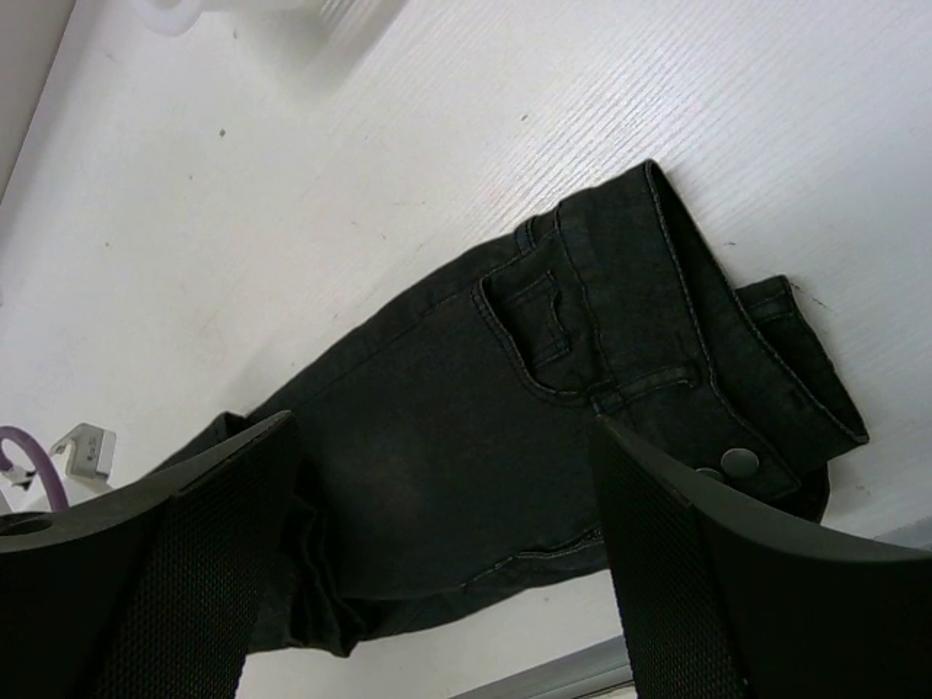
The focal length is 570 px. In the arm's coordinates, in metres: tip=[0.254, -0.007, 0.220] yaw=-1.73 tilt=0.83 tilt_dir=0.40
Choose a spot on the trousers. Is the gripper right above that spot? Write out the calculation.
Trousers: at (444, 498)
Spot straight below the gripper: (620, 331)
Offset right in the image ≈ -0.115 m
Offset up in the image ≈ -0.127 m
Image right, in the arm's axes = (cos(yaw), sin(yaw)) = (cos(-1.73), sin(-1.73)) = (-0.159, -0.987)
Image up, in the arm's axes = (-sin(yaw), cos(yaw)) = (0.987, -0.159)
Move = offset right · image right + offset up · image up = -0.115 · (-0.159, -0.987) + (-0.127) · (0.987, -0.159) = (-0.107, 0.134) m
Goal = tip + move = (0.254, -0.007) + (-0.107, 0.134) = (0.147, 0.127) m
Distance to move = √((-0.107)² + 0.134²) = 0.171 m
Lined up (within 0.02 m)? 0.171 ≥ 0.02, so no
